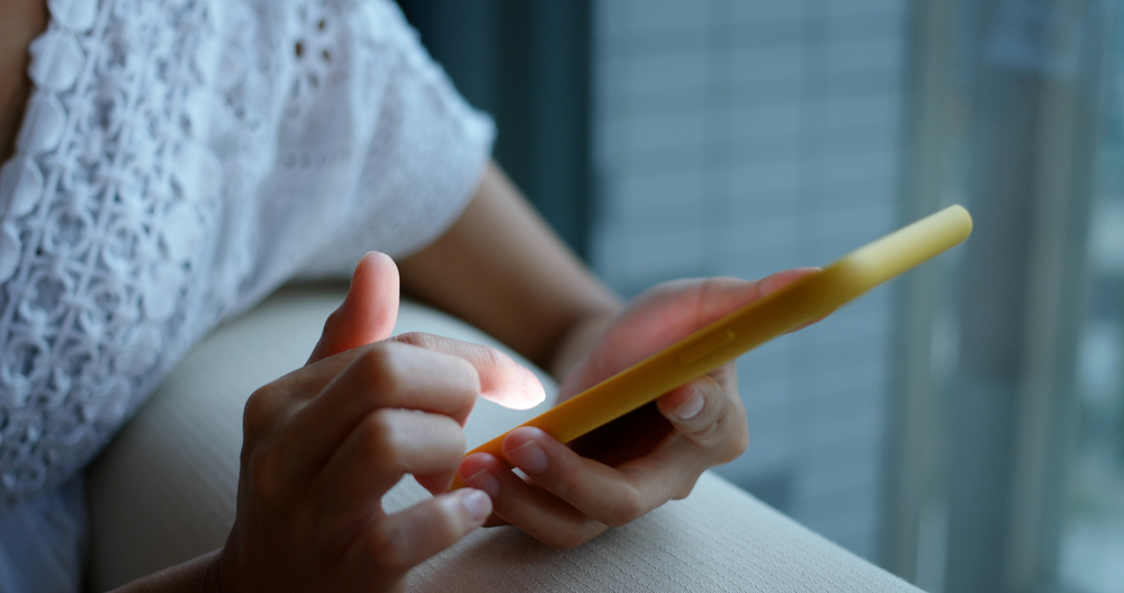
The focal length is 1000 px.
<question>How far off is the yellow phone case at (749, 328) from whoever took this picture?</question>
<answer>about 25.0cm</answer>
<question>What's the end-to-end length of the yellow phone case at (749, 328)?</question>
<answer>about 14.8cm</answer>
